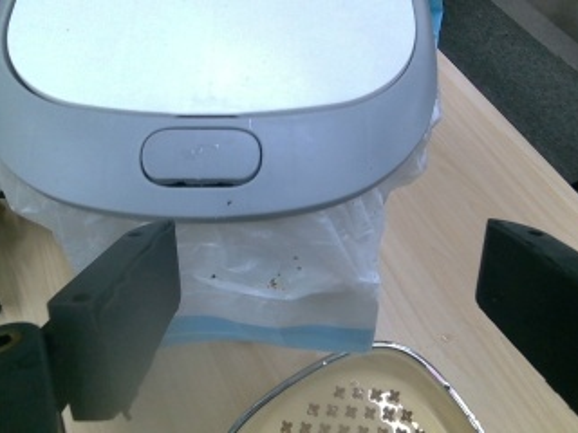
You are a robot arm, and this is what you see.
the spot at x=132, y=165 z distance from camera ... 0.134 m
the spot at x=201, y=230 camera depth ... 0.150 m
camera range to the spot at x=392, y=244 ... 0.392 m
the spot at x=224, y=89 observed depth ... 0.144 m
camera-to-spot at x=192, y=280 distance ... 0.172 m
